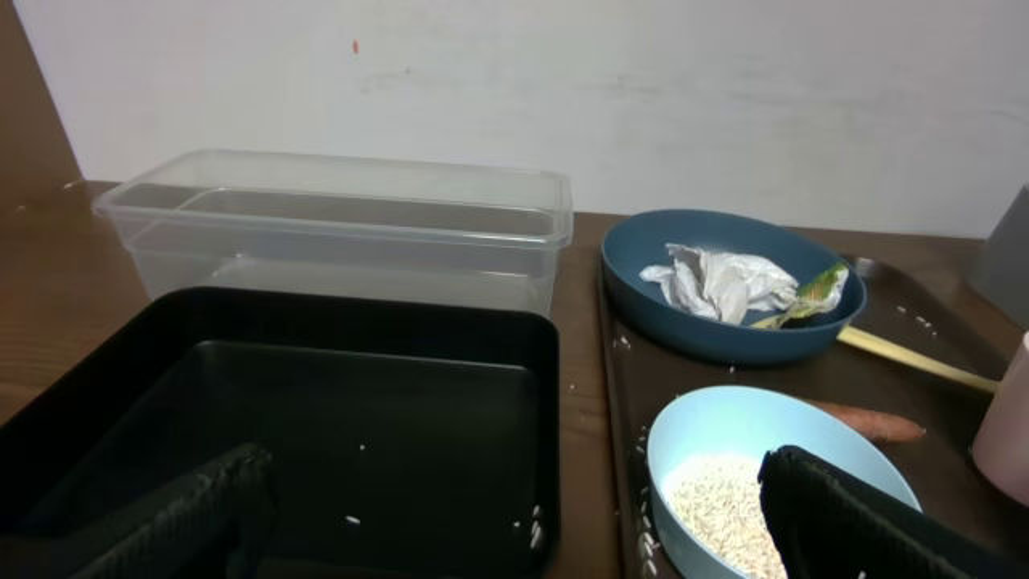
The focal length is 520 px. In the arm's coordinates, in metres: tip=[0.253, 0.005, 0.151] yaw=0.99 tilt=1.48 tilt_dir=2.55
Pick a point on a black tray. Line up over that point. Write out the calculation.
Black tray: pixel (290, 435)
Where the gripper would land: below the image
Offset right in the image ≈ -0.123 m
Offset up in the image ≈ 0.153 m
Image right, in the arm's axes = (cos(yaw), sin(yaw)) = (cos(0.99), sin(0.99)) = (0.549, 0.836)
Image up, in the arm's axes = (-sin(yaw), cos(yaw)) = (-0.836, 0.549)
Move = offset right × image right + offset up × image up = -0.123 × (0.549, 0.836) + 0.153 × (-0.836, 0.549) = (-0.195, -0.019) m
Target = tip + move = (0.253, 0.005) + (-0.195, -0.019) = (0.058, -0.014) m
Length of the move = √((-0.195)² + (-0.019)²) = 0.196 m
Lined up to begin with (within 0.02 m)? 0.196 ≥ 0.02, so no
